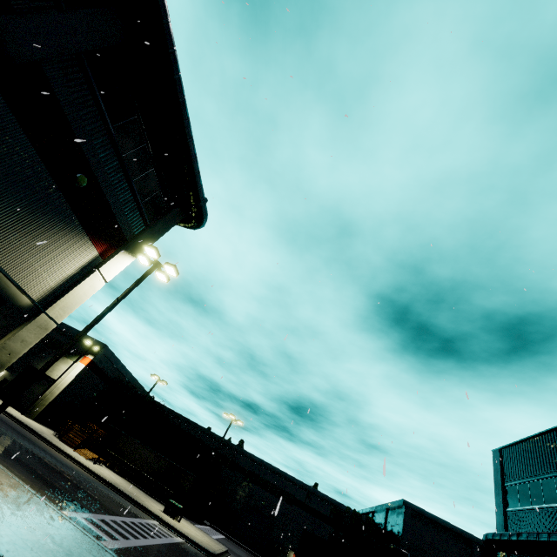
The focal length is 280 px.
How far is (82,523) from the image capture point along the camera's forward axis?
12133 millimetres

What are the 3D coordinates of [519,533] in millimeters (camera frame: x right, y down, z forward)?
(14406, 15239, 16672)

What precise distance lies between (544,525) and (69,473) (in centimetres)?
3084

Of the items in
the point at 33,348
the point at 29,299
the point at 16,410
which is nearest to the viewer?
the point at 29,299

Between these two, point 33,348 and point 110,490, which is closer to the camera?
point 110,490

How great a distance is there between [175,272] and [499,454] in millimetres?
27708

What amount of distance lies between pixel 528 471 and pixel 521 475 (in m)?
0.75

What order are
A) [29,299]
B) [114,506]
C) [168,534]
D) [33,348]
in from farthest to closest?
[33,348], [168,534], [114,506], [29,299]

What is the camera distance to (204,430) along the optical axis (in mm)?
52094

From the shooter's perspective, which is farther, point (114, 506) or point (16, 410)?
point (16, 410)

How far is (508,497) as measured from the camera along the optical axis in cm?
1992

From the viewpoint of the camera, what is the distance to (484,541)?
62.4 ft

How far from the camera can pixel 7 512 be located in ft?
27.4

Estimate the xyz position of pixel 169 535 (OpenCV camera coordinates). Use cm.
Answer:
(-781, 1840, 1992)

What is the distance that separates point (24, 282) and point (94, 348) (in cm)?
3426

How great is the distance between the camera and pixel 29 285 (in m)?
10.1

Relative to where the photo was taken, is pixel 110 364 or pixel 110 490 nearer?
pixel 110 490

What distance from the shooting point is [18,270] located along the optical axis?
379 inches

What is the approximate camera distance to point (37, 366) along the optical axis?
37.2m

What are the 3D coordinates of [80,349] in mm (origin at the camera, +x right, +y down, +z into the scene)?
(-27749, 9941, 39031)

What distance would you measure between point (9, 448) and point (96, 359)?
23959mm

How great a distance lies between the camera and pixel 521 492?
1898cm

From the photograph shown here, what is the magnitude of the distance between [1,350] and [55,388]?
110 feet
